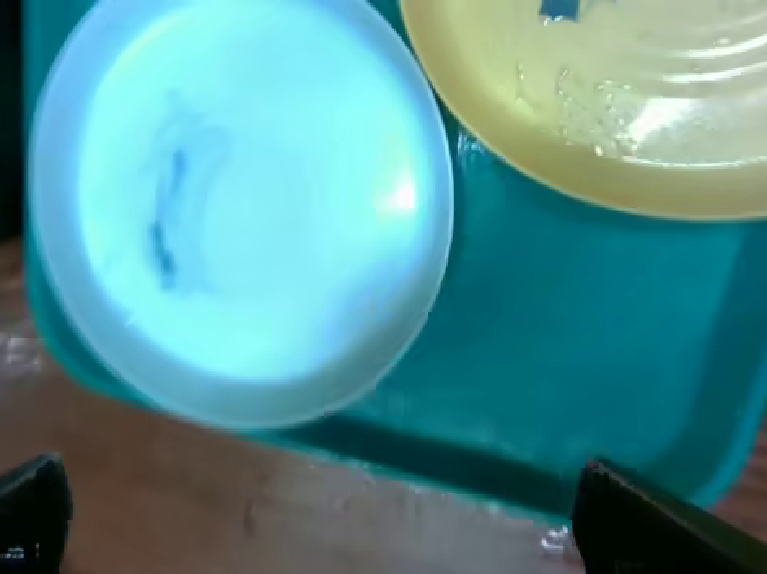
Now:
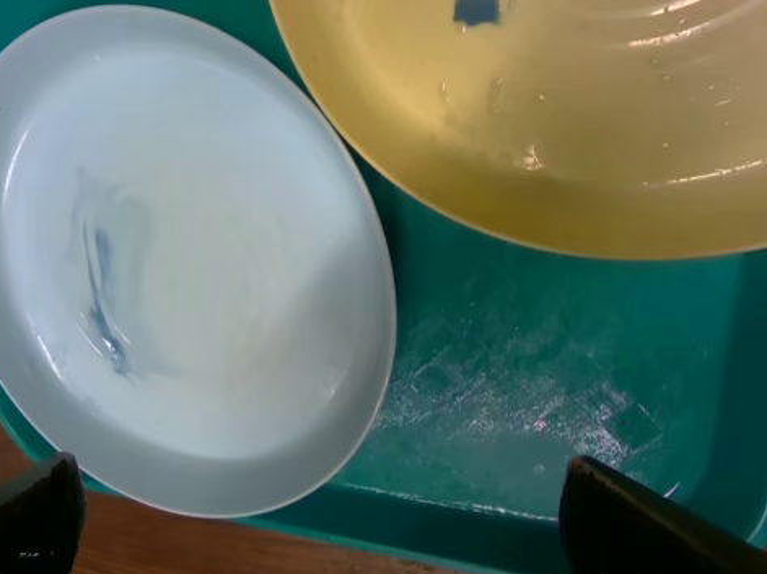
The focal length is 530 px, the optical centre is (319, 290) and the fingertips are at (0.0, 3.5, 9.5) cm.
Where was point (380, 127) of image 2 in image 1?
[463, 89]
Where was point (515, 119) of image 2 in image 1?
[575, 101]
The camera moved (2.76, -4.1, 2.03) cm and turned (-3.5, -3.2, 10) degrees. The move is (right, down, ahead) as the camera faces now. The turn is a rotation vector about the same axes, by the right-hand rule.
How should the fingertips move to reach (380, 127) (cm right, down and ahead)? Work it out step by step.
Same point in image 1: (463, 89)
Lens distortion: small
With the camera's turn undone = (463, 89) rotated by (3.5, 3.2, -10) degrees = (458, 22)
Disparity in y = 22 - 127 = -105 px
Pixels from centre = 22 - 290 = -268 px
Depth = (focal length * move down - pixels from centre * move ahead) / disparity = (530 * (-4.1) - (-268) * 2.03) / (-105) = (-2173 - (-544.04)) / (-105) = -1628.96 / (-105) = 15.5 cm
Right of the camera = (x - centre x) * depth / focal length = (380 - 319) * 15.5 / 530 = 1.8 cm
Down from the camera = (y - centre y) * depth / focal length = (127 - 290) * 15.5 / 530 = -4.8 cm
From the fingertips = (right, down, depth) - fingertips = (1.8, -4.8, 15.5) - (0.0, 3.5, 9.5) = (1.8, -8.3, 6.0) cm
Is that point where the fingertips would close? no
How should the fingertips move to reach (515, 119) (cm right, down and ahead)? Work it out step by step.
Same point in image 1: (575, 101)
Lens distortion: small
With the camera's turn undone = (575, 101) rotated by (3.5, 3.2, -10) degrees = (578, 11)
Disparity in y = 11 - 119 = -108 px
Pixels from centre = 11 - 290 = -279 px
Depth = (focal length * move down - pixels from centre * move ahead) / disparity = (530 * (-4.1) - (-279) * 2.03) / (-108) = (-2173 - (-566.37)) / (-108) = -1606.63 / (-108) = 14.9 cm
Right of the camera = (x - centre x) * depth / focal length = (515 - 319) * 14.9 / 530 = 5.5 cm
Down from the camera = (y - centre y) * depth / focal length = (119 - 290) * 14.9 / 530 = -4.8 cm
From the fingertips = (right, down, depth) - fingertips = (5.5, -4.8, 14.9) - (0.0, 3.5, 9.5) = (5.5, -8.3, 5.4) cm
Is that point where the fingertips would close? no
